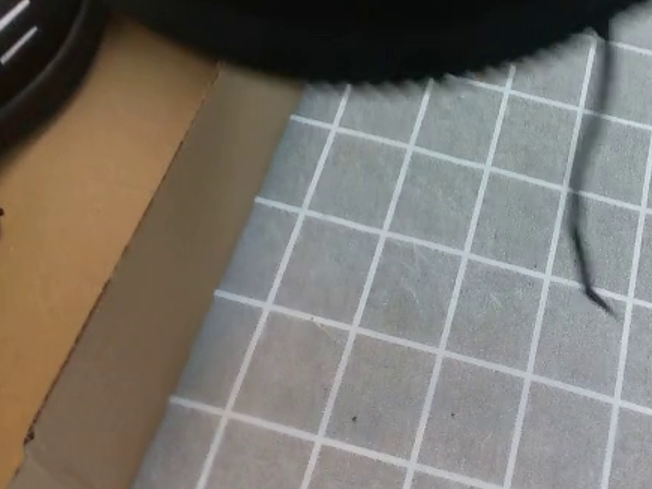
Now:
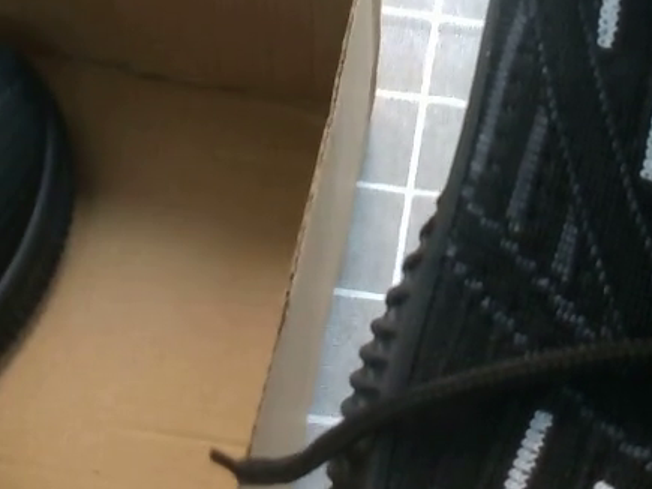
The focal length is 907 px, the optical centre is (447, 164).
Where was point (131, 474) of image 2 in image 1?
[134, 208]
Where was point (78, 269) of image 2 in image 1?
[112, 67]
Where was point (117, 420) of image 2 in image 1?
[128, 172]
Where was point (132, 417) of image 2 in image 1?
[139, 172]
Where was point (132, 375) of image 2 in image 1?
[143, 144]
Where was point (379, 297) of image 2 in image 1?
[332, 118]
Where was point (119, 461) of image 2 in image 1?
[126, 199]
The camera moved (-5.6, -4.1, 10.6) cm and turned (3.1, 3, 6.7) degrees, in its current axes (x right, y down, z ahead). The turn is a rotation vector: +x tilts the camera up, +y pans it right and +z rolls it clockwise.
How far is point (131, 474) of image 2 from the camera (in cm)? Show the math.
Same point in image 1: (134, 208)
Lens distortion: small
Corrected for the turn = (134, 208) rotated by (-3.1, -3, -6.7) degrees = (89, 299)
Parallax in y = 299 − 474 = -175 px
Pixels from centre = 299 − 164 = 135 px
Depth = (focal length × move down − pixels from centre × move ahead) ÷ parallax = (907 × (-4.1) − 135 × 10.6) ÷ (-175) = (-3718.7 − 1431) ÷ (-175) = -5149.7 ÷ (-175) = 29.4 cm
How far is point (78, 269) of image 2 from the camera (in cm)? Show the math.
Same point in image 1: (112, 67)
Lens distortion: small
Corrected for the turn = (112, 67) rotated by (-3.1, -3, -6.7) degrees = (52, 158)
Parallax in y = 158 − 269 = -111 px
Pixels from centre = 158 − 164 = -6 px
Depth = (focal length × move down − pixels from centre × move ahead) ÷ parallax = (907 × (-4.1) − (-6) × 10.6) ÷ (-111) = (-3718.7 − (-63.6)) ÷ (-111) = -3655.1 ÷ (-111) = 32.9 cm
